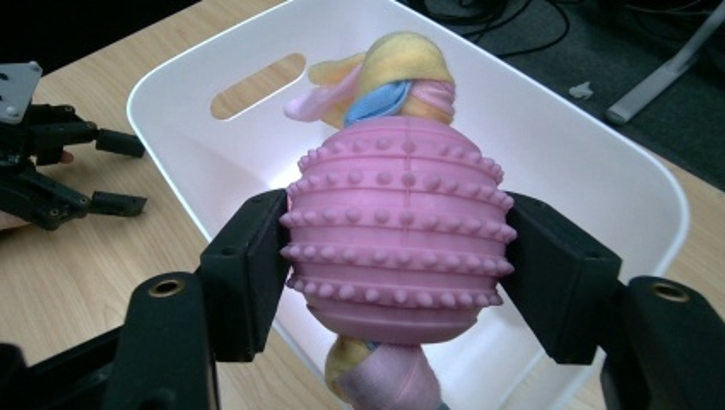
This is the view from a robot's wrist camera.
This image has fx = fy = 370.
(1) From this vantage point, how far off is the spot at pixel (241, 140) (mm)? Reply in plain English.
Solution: Close to 293 millimeters.
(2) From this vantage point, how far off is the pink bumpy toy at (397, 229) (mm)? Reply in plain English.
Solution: Close to 74 millimeters.
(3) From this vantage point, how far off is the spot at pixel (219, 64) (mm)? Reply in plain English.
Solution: Close to 241 millimeters.
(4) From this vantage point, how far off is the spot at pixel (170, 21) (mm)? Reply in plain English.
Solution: Close to 483 millimeters.
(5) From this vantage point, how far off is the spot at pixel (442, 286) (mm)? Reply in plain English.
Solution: Close to 76 millimeters.
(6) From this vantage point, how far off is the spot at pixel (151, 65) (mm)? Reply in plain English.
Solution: Close to 442 millimeters.
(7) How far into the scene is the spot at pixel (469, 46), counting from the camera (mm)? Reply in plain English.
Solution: 229 millimeters or so.
